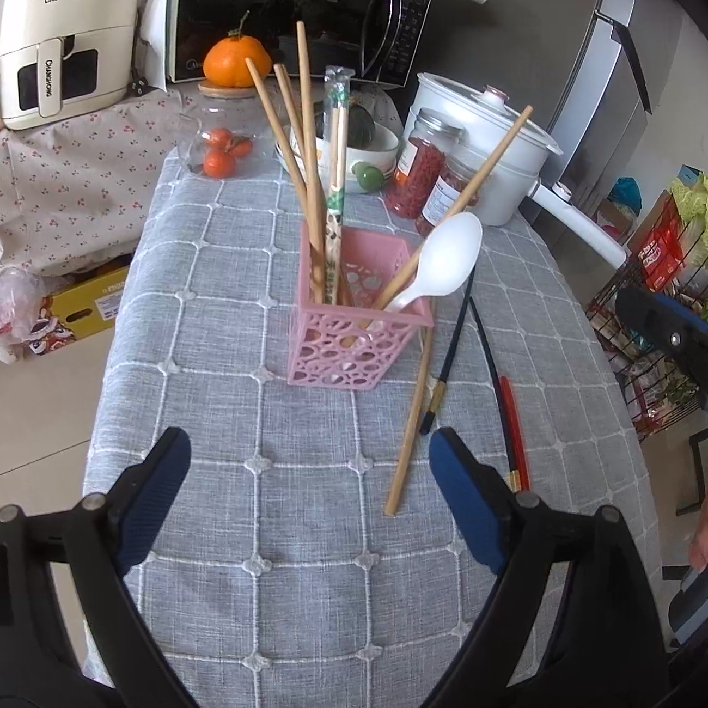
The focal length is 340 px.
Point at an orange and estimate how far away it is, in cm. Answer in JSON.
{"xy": [224, 67], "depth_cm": 27.1}
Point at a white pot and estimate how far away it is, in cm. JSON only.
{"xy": [484, 116], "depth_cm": 29.5}
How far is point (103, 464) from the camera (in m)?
0.191
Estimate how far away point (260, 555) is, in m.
0.177
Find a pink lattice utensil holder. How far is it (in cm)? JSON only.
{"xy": [333, 352], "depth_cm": 21.5}
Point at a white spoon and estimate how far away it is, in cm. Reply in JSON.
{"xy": [448, 256], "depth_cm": 16.5}
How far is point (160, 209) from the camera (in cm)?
36.2
